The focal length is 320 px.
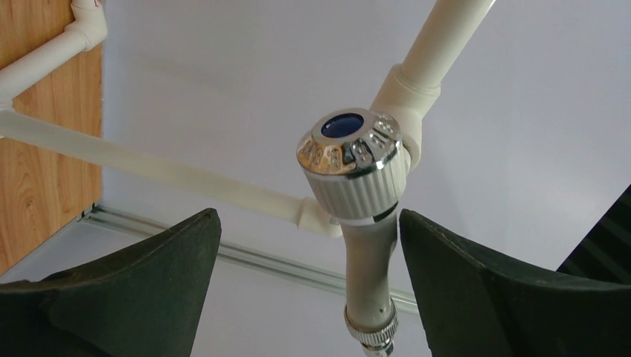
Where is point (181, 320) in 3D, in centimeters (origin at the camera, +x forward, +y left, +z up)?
(10.3, 4.3, -4.7)

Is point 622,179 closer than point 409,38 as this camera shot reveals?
No

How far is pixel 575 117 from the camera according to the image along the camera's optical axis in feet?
1.69

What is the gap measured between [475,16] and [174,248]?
0.17m

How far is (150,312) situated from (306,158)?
0.216 feet

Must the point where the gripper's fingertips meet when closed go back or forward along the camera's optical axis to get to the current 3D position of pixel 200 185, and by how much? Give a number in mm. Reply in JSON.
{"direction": "forward", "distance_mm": 149}

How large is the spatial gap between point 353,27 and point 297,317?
0.52m

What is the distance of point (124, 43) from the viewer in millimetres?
506

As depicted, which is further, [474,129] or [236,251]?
[236,251]

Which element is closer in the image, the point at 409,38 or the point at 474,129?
the point at 409,38

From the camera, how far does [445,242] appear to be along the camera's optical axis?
0.328 feet

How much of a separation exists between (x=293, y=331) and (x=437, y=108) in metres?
0.47

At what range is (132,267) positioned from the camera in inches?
3.15

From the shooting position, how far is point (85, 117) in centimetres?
49.2

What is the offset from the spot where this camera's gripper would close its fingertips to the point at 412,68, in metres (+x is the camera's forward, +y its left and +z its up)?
(0.032, -0.063, 0.080)

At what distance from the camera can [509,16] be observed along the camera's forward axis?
1.503ft

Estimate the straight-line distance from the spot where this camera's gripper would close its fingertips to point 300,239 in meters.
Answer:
0.53

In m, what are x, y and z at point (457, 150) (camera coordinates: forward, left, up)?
(0.558, -0.254, 0.046)

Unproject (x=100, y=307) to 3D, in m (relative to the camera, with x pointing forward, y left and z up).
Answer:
(0.065, 0.043, -0.027)

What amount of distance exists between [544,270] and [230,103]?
20.68 inches

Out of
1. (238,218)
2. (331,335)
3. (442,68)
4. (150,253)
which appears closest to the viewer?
(150,253)

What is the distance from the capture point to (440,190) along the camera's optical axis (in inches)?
23.40

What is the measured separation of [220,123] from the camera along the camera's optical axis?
0.56 meters

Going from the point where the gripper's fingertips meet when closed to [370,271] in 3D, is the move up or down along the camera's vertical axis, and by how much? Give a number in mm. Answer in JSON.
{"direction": "down", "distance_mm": 20}

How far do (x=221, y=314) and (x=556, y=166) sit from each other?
25.50 inches

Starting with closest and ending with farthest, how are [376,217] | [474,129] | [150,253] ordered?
[150,253]
[376,217]
[474,129]

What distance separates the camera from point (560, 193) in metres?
0.58
